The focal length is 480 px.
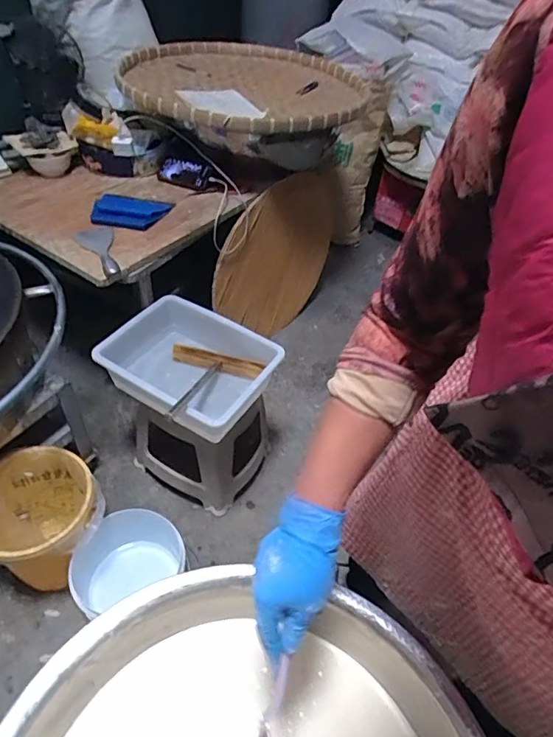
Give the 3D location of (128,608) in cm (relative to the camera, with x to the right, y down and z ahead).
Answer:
(-18.5, 30.0, 60.4)

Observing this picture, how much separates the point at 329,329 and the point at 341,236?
0.54 meters

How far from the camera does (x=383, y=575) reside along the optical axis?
0.75 m

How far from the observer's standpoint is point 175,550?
1.06 metres

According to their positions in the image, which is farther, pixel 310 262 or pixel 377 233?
pixel 377 233

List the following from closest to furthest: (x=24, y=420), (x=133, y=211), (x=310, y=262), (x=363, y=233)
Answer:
(x=24, y=420) < (x=133, y=211) < (x=310, y=262) < (x=363, y=233)

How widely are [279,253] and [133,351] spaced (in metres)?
0.66

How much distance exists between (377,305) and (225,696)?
21.63 inches

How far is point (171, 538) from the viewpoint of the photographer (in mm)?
1087

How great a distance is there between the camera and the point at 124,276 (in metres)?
1.08

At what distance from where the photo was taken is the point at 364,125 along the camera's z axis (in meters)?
1.87

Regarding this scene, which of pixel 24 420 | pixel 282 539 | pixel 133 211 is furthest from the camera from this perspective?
pixel 133 211

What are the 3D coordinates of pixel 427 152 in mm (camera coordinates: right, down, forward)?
(586, -839, 1881)

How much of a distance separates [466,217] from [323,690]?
628mm

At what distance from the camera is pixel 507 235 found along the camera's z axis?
0.736 ft

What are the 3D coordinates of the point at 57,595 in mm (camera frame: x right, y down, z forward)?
(-504, 523, 1116)

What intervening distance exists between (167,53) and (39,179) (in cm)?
56.3

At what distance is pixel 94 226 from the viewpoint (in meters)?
1.20

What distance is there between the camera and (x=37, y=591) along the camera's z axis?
43.82 inches

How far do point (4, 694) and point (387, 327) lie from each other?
110.8cm

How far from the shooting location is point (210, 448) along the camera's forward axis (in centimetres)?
116.2

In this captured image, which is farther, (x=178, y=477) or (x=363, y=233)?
(x=363, y=233)

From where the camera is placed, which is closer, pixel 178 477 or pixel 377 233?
pixel 178 477
